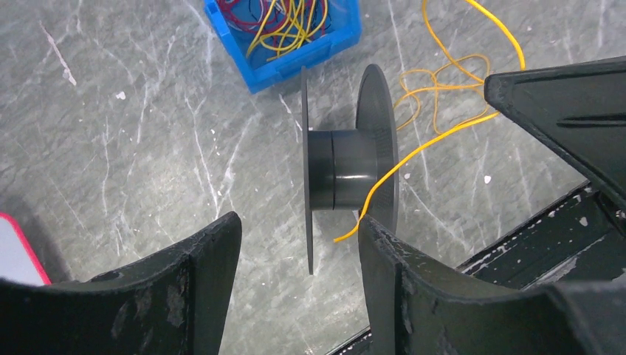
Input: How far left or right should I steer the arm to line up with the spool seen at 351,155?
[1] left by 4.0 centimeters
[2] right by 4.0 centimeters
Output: 2
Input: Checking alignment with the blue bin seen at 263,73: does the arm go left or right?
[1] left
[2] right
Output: 1
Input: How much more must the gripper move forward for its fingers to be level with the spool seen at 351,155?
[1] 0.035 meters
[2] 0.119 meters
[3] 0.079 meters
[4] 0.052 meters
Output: 2
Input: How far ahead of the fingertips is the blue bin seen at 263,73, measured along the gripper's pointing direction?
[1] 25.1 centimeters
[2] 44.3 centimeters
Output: 1
